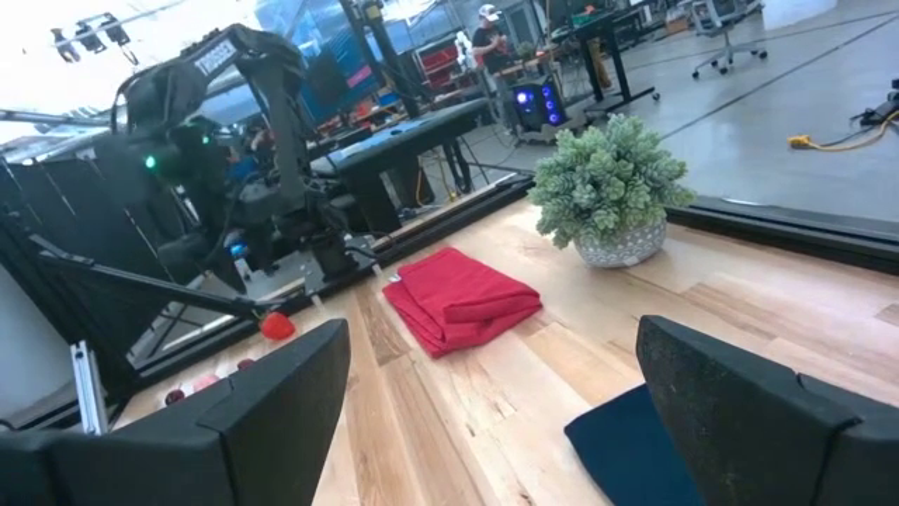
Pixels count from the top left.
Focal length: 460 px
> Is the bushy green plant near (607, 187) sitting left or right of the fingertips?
Right.
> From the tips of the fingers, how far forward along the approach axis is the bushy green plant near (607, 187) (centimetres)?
30.1 centimetres.
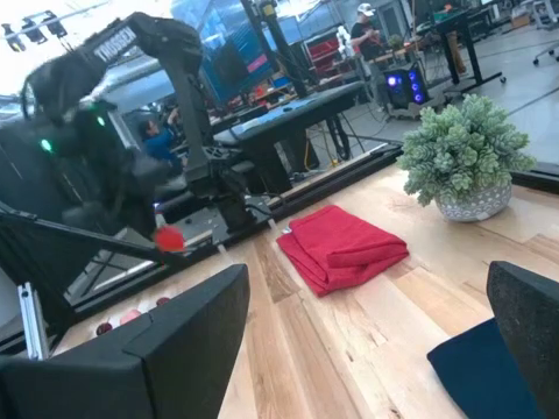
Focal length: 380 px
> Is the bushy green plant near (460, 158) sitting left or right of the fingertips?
Right.
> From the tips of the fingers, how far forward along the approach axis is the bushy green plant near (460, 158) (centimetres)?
30.0 centimetres.
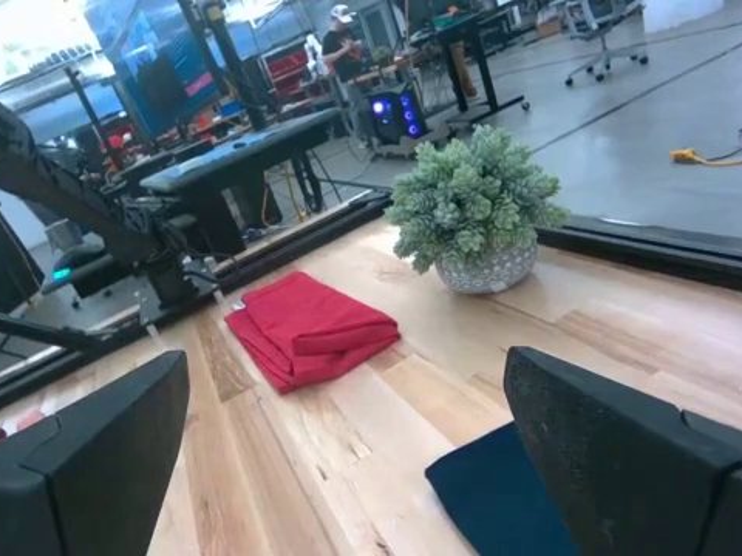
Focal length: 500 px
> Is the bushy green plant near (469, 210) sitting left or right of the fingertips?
Right.
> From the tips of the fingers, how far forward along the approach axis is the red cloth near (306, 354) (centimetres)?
31.2 centimetres.
